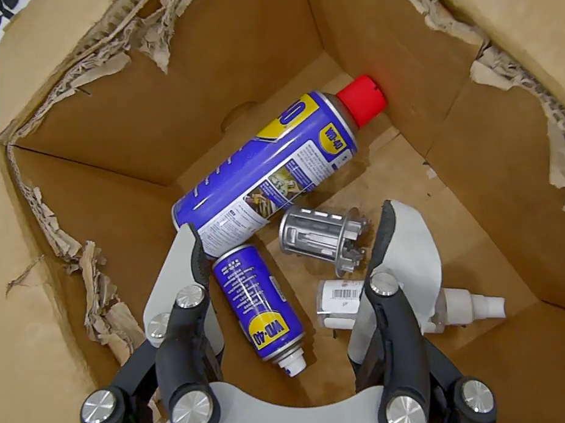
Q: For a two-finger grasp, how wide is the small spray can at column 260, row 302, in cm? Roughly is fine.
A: It's about 4 centimeters across.
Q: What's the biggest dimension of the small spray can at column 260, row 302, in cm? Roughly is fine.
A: 12 centimeters.
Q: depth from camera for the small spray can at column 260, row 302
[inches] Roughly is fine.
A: I'd estimate 10 inches.
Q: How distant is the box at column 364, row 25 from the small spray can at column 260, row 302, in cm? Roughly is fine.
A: Roughly 21 centimeters in a straight line.
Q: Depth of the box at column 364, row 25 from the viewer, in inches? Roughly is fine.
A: Estimated at 7 inches.
